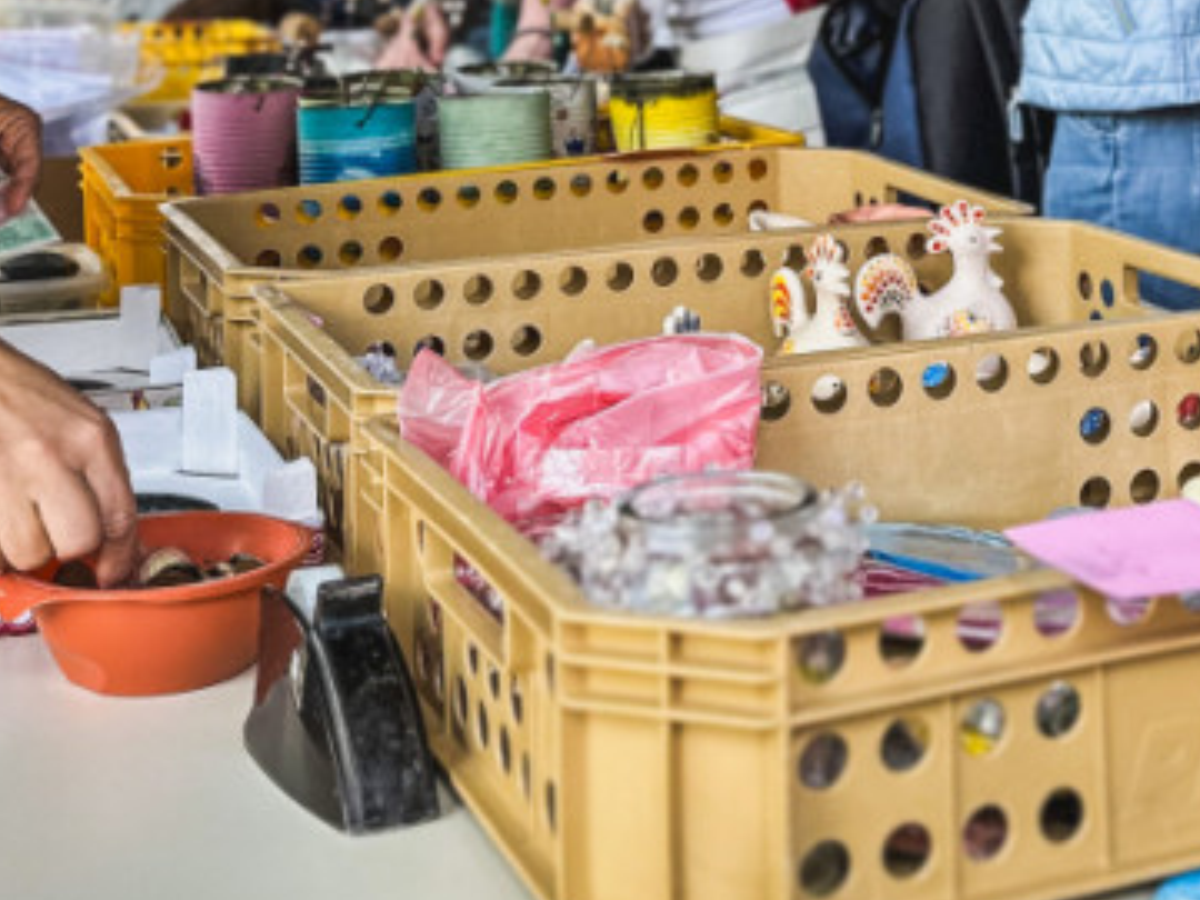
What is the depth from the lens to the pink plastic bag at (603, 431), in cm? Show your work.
Opposite edges: (402, 436), (761, 412)
Real span across the view ≈ 20.6 cm
Span in pixels = √((761 − 402)² + (436 − 412)²) = 360 px
Focal length ≈ 2250 px
Distance = focal length × real span / span in pixels = 2250 × 20.6 / 360 = 128.8 cm
